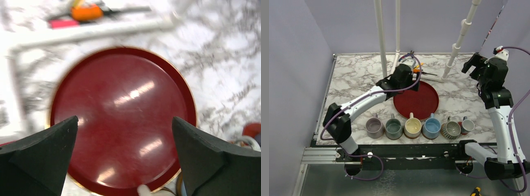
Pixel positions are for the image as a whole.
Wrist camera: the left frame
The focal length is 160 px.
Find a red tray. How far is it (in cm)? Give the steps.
Location: (122, 106)
Endpoints: (99, 51), (149, 187)
Size in pixels = √((149 − 99)² + (187 − 51)²) = 145 px
Actual size ≈ 29.8 cm
Depth = focal length × actual size ÷ size in pixels = 160 × 29.8 ÷ 145 = 32.9 cm
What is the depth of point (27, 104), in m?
0.31
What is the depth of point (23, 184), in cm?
7.5
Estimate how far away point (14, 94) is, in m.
0.28
